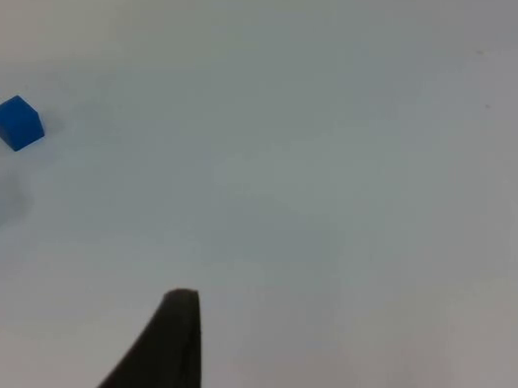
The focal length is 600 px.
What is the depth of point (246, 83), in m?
0.568
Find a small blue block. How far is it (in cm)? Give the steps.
Location: (15, 123)
Endpoints: (5, 102), (29, 145)
Apparent size = √((29 − 5)² + (145 − 102)²) = 49 px
Physical size ≈ 4.1 cm
Depth = focal length × physical size ÷ apparent size = 600 × 4.1 ÷ 49 = 50.2 cm
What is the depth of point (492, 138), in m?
0.524
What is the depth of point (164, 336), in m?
0.094
